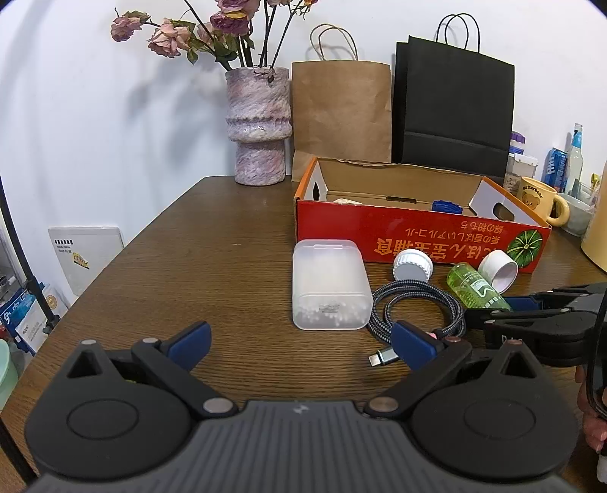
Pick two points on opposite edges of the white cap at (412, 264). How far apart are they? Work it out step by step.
Real size ≈ 2.9 cm
Edges: (412, 279), (414, 249)
Size in pixels = √((414 − 412)² + (279 − 249)²) = 30 px
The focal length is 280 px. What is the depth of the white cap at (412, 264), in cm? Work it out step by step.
Distance from the camera = focal length × real size ÷ size in pixels = 280 × 2.9 ÷ 30 = 27.1 cm
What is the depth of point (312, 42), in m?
0.482
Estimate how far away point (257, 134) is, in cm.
48.6
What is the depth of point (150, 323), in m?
0.227
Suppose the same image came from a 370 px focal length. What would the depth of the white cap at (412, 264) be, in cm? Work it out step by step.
Distance from the camera = focal length × real size ÷ size in pixels = 370 × 2.9 ÷ 30 = 35.8 cm
